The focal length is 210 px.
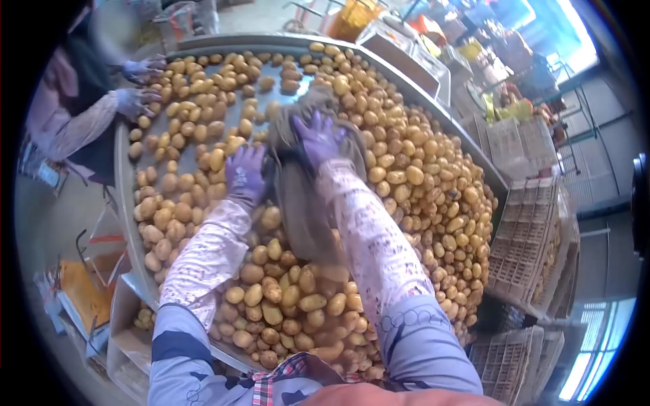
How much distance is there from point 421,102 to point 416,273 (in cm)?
67.8

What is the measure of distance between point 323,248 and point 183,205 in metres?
0.323

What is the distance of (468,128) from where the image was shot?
1215mm

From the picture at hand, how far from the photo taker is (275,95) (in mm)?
539

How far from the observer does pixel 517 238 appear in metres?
0.538

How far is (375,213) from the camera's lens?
29.4 centimetres

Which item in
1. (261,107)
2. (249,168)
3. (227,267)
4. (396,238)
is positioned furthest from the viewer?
(261,107)

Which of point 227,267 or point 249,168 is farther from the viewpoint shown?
point 249,168

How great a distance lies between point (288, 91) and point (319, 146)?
0.287 meters

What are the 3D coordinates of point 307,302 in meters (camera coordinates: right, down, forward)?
(-0.045, 0.182, 0.363)

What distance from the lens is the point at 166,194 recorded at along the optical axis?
40.6 cm

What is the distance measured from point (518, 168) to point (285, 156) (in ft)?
4.668

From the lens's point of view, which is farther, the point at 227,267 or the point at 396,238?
the point at 227,267

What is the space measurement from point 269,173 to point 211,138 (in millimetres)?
227

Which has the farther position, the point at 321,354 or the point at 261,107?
the point at 261,107

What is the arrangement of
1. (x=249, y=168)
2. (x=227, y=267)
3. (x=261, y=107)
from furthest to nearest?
(x=261, y=107) > (x=249, y=168) > (x=227, y=267)

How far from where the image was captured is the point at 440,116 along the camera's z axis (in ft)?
2.091

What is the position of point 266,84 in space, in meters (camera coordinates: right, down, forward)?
(-0.197, -0.370, 0.530)

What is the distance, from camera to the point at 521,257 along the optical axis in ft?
1.610

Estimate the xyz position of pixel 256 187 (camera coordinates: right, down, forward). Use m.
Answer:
(-0.141, -0.036, 0.371)

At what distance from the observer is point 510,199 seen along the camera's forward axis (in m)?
0.655

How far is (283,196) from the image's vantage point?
1.346 ft

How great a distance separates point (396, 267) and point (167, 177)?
1.714 ft
